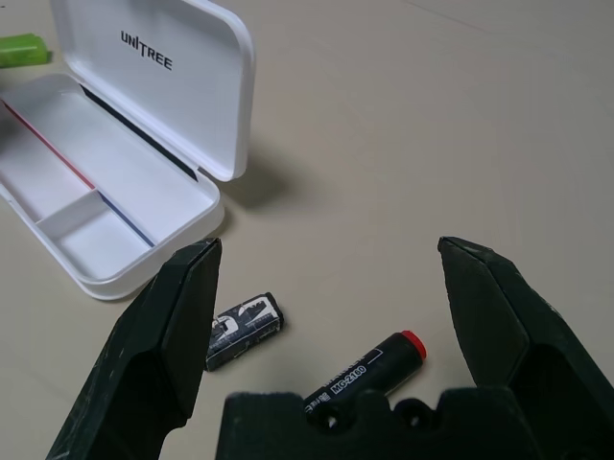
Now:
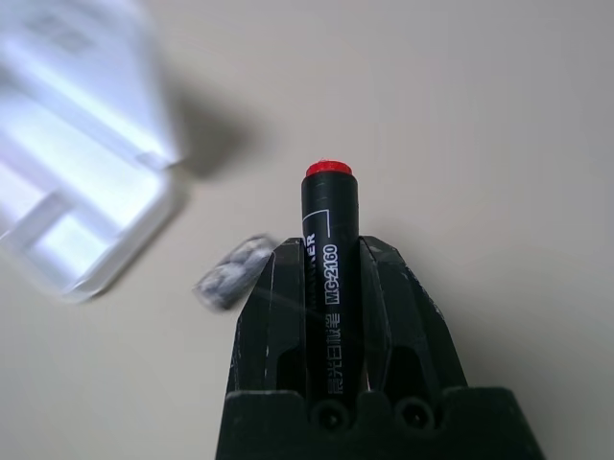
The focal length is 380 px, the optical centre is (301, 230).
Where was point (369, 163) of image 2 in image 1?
[413, 226]
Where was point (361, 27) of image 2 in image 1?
[410, 117]
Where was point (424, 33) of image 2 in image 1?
[466, 132]
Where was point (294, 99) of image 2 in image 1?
[345, 160]
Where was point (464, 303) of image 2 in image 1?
hidden
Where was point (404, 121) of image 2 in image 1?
[446, 197]
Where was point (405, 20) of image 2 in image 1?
[449, 120]
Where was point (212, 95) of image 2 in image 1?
[270, 143]
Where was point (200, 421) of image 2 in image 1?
out of view
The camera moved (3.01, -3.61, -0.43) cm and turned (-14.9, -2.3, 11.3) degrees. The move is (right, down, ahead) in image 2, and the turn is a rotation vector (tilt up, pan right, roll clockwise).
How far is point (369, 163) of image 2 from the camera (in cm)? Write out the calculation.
In image 1: (413, 226)
Lens distortion: small
With the camera's turn undone = (413, 226) rotated by (14.9, 2.3, -11.3) degrees = (422, 99)
Disparity in y = 99 − 163 = -64 px
Pixels from centre = 99 − 230 = -131 px
Depth = (focal length × move down − pixels from centre × move ahead) ÷ disparity = (380 × (-3.61) − (-131) × (-0.43)) ÷ (-64) = (-1371.8 − 56.33) ÷ (-64) = -1428.13 ÷ (-64) = 22.3 cm
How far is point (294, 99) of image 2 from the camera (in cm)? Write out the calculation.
In image 1: (345, 160)
Lens distortion: small
With the camera's turn undone = (345, 160) rotated by (14.9, 2.3, -11.3) degrees = (339, 40)
Disparity in y = 40 − 99 = -59 px
Pixels from centre = 40 − 230 = -190 px
Depth = (focal length × move down − pixels from centre × move ahead) ÷ disparity = (380 × (-3.61) − (-190) × (-0.43)) ÷ (-59) = (-1371.8 − 81.7) ÷ (-59) = -1453.5 ÷ (-59) = 24.6 cm
